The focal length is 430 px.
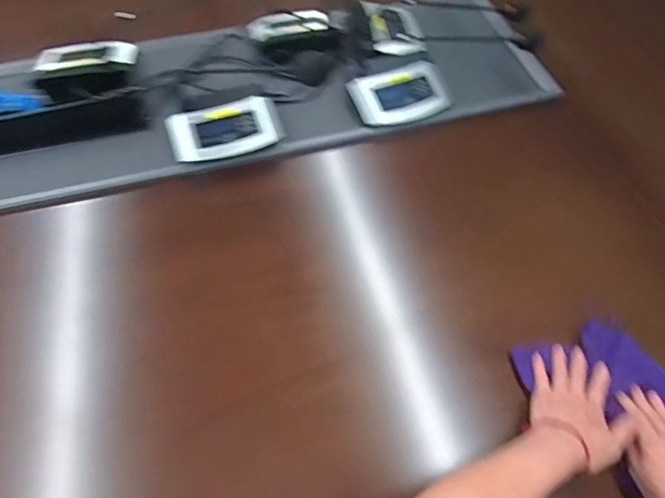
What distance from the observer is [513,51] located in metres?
0.946

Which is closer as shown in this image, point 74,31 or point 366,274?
point 74,31

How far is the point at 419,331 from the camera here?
2.598 metres

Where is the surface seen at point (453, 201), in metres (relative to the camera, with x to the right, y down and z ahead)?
(0.333, -0.130, 1.183)

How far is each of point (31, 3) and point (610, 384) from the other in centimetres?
185.8

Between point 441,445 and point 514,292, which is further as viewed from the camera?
point 441,445

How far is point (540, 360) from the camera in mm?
611

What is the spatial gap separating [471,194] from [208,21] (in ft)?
3.611

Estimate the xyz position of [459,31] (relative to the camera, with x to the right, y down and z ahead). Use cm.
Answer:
(31.8, -54.6, 108.1)

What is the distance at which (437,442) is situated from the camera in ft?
7.093

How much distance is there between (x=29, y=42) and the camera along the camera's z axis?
56.66 inches

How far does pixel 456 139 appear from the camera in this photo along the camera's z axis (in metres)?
1.070

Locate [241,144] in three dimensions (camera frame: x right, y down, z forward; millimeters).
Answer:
(-168, -192, 794)

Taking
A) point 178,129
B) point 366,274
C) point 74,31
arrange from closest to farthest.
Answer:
point 178,129, point 74,31, point 366,274

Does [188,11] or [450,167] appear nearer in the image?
[450,167]

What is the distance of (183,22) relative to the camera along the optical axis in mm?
1510

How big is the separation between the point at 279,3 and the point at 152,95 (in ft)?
2.335

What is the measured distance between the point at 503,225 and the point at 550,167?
0.217 m

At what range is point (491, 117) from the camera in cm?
96.0

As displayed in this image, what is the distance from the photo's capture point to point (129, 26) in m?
1.478

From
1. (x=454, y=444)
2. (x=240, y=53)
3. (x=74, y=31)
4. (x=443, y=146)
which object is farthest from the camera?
(x=454, y=444)

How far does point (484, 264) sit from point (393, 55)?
0.617m

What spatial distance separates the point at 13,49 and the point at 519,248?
169.6 cm
